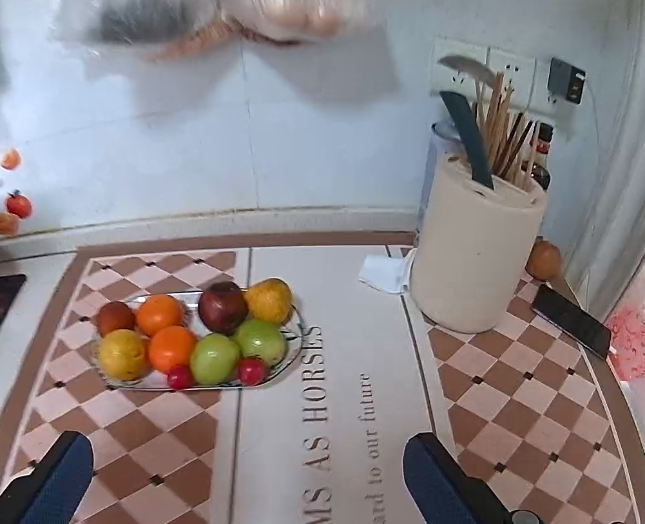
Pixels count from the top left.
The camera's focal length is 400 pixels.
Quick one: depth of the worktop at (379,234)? Depth: 27.2 inches.
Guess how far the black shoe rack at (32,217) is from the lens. I can't find the black shoe rack in this picture.
